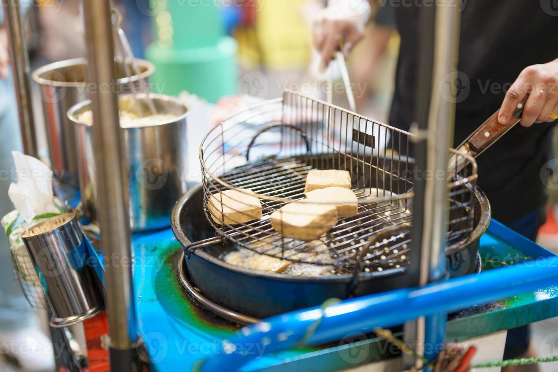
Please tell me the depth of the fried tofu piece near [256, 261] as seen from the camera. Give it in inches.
Approx. 36.8 inches

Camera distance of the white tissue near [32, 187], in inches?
Approx. 40.2 inches

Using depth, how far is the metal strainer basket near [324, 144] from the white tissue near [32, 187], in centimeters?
Approx. 41.4 centimeters

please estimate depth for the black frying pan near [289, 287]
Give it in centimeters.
Approx. 85.3 centimeters

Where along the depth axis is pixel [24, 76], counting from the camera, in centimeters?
Approx. 119.9 centimeters

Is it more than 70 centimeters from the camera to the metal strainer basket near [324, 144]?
Yes

